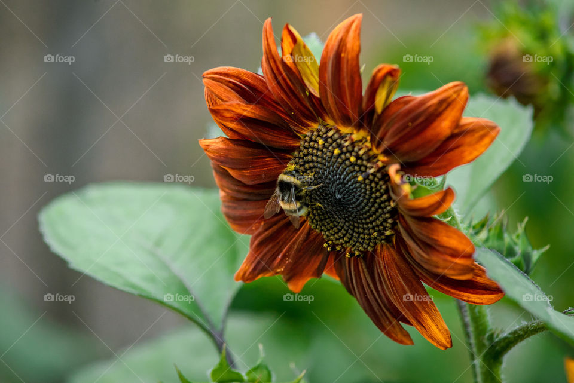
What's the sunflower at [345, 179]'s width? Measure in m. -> About 0.103 m
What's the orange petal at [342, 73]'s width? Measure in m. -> About 0.011 m
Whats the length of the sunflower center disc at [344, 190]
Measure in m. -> About 0.039 m
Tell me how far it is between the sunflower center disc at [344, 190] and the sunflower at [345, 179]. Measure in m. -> About 0.003 m
